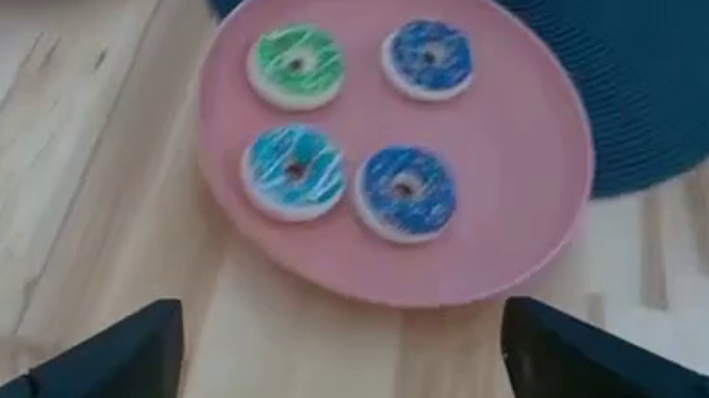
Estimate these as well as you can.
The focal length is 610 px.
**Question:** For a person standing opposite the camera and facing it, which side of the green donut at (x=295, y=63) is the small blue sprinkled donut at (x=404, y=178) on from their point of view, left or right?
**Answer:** Left

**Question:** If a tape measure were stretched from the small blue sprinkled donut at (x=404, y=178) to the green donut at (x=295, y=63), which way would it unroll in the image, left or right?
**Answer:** Left

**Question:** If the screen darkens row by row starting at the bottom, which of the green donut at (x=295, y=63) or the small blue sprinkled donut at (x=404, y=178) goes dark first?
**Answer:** The small blue sprinkled donut

